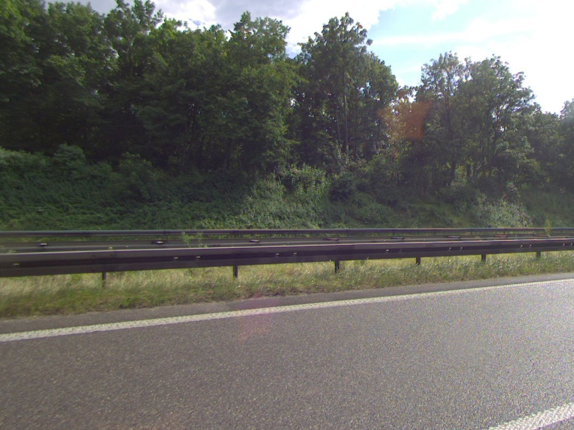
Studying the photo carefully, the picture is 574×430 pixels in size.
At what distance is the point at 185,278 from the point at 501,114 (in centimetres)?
4555

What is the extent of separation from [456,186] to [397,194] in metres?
9.45

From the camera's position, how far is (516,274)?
9247mm

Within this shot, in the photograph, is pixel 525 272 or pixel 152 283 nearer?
pixel 152 283

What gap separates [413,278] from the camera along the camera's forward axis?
8.49 m

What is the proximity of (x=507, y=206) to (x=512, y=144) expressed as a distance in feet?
21.3

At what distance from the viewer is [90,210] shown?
29748mm

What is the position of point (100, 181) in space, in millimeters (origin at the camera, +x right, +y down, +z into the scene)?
(-12242, -2157, 32073)

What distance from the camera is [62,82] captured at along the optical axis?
3697 cm

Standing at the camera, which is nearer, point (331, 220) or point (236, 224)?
point (236, 224)

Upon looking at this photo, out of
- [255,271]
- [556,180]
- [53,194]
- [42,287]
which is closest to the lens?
[42,287]

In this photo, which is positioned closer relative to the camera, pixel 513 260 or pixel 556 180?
pixel 513 260

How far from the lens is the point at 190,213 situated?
3178 centimetres

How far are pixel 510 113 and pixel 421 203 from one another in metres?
15.0

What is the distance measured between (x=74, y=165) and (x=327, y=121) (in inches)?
1079

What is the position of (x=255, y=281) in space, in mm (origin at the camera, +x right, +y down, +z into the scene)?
(-495, 1045, 7590)

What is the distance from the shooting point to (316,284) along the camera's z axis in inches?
302

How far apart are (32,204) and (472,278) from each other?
27.7 m

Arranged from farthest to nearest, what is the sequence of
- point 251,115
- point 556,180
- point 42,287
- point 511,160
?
point 556,180 → point 511,160 → point 251,115 → point 42,287

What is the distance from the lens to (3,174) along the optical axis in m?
30.1

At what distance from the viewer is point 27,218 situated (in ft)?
92.0

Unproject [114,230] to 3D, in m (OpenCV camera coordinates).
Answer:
(-9.25, 0.78, 26.16)

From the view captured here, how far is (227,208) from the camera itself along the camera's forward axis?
3313 cm
